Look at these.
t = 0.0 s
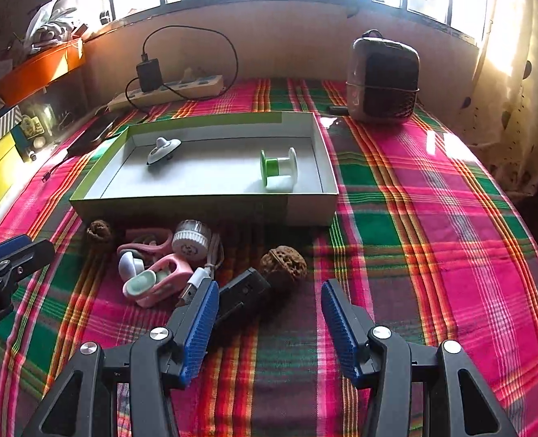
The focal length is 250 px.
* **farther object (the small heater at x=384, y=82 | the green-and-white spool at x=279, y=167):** the small heater
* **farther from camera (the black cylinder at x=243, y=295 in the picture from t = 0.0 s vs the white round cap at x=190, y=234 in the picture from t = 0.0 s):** the white round cap
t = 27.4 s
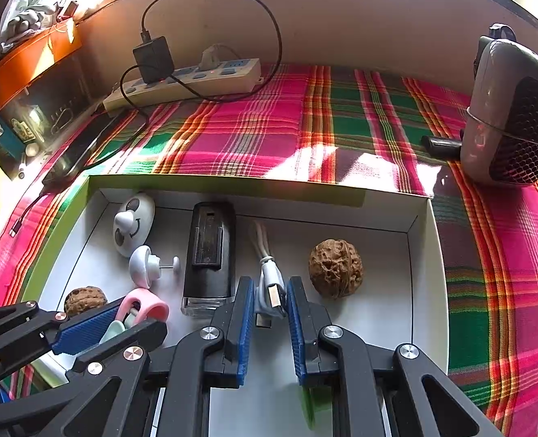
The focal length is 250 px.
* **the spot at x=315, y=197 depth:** 136 mm
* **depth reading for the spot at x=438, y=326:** 83 mm
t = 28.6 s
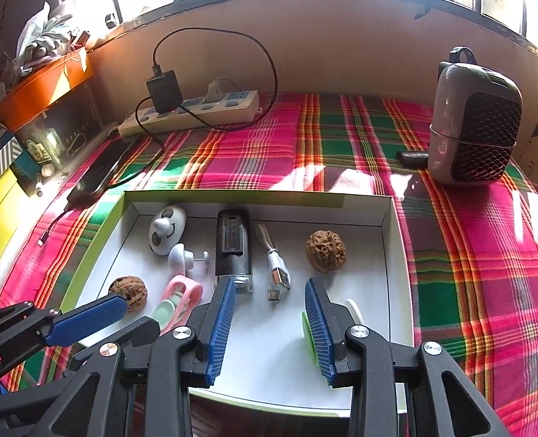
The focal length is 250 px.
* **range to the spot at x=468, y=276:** 151 mm
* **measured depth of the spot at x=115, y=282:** 157 mm
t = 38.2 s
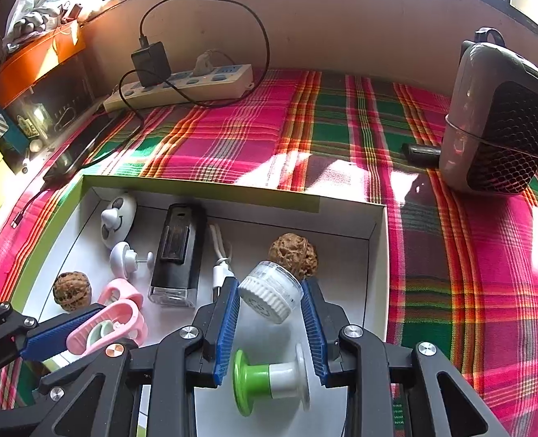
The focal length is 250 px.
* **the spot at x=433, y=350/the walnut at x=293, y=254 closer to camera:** the spot at x=433, y=350
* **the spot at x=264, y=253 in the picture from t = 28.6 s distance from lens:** 192 mm
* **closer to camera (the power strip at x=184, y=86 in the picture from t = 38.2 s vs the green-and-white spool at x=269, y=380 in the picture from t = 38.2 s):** the green-and-white spool
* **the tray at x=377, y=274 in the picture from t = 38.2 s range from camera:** 120 mm
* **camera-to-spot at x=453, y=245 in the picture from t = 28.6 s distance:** 174 mm
